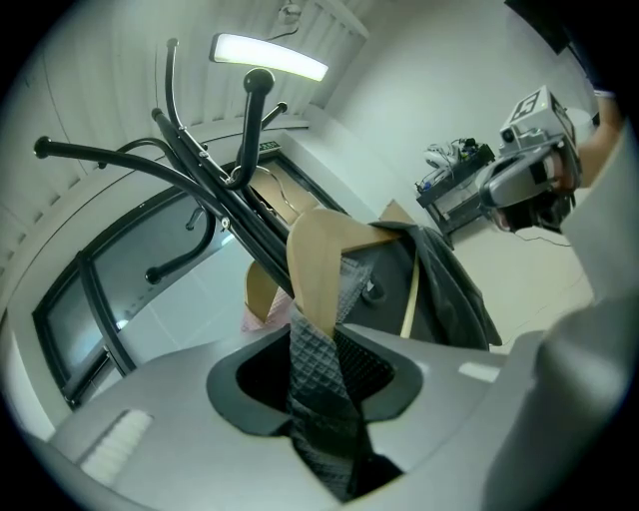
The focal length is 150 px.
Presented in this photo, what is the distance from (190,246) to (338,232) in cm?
144.4

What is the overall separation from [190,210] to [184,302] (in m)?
0.883

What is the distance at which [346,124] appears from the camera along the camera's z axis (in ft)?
5.764

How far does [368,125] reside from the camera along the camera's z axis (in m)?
1.631

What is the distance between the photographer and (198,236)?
113.9cm

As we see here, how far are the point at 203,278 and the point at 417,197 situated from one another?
2.384 metres

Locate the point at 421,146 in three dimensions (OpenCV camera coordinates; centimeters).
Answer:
(135.8, -135.5, 144.5)

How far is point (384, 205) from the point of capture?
6.255ft

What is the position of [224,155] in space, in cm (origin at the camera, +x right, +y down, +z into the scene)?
(-98.1, -105.1, 131.6)

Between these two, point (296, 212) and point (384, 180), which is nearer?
point (296, 212)

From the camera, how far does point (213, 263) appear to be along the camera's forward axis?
1.078 meters

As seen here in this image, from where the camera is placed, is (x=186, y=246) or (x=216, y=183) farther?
(x=186, y=246)

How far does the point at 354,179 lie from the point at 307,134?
1.010 metres

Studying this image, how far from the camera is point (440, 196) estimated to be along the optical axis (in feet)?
4.624

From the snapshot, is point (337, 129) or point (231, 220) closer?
point (231, 220)

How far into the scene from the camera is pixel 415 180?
5.682 ft

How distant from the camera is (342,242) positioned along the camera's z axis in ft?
0.408

